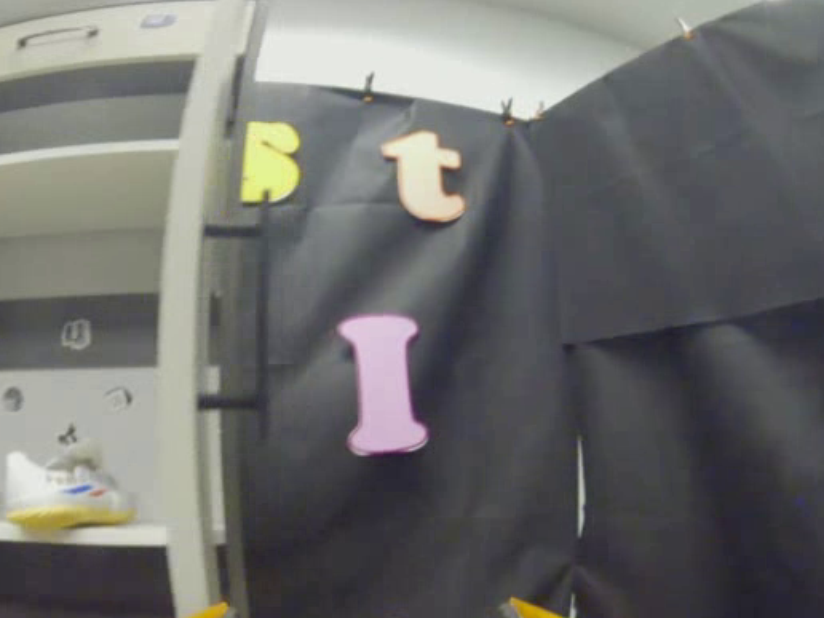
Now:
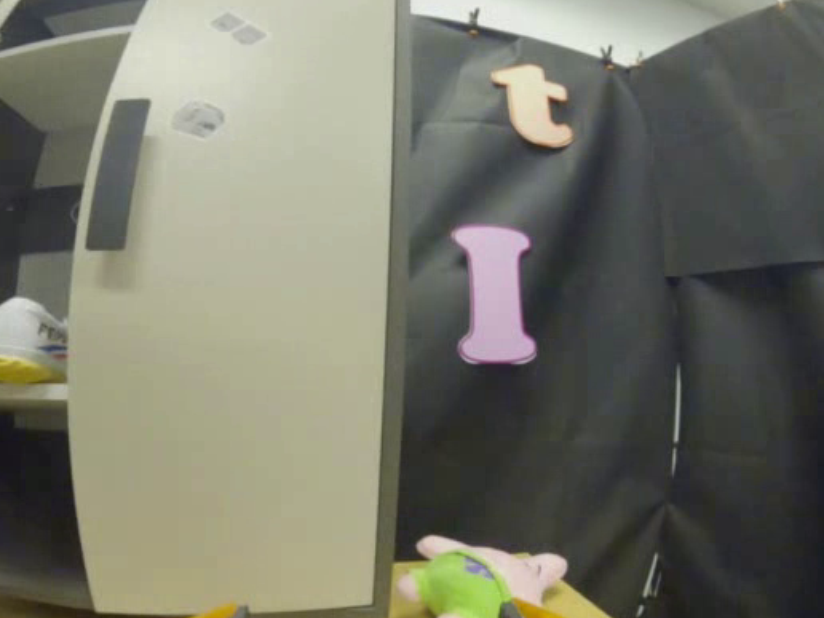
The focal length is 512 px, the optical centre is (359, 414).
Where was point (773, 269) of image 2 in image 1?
[669, 331]
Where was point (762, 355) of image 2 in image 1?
[661, 420]
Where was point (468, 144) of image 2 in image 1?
[356, 227]
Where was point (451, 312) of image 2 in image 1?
[339, 405]
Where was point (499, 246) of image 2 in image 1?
[385, 335]
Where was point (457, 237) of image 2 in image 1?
[343, 329]
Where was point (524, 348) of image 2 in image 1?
[415, 435]
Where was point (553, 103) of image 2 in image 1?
[445, 171]
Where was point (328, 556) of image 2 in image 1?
out of view
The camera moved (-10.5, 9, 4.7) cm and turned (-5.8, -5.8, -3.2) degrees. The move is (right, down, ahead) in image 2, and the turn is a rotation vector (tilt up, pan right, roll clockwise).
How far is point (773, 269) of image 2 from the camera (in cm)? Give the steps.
In image 1: (669, 331)
Lens distortion: too large to triangulate
Estimated depth ≈ 66.5 cm
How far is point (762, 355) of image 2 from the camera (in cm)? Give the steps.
In image 1: (661, 420)
Lens distortion: too large to triangulate
Estimated depth ≈ 73.0 cm
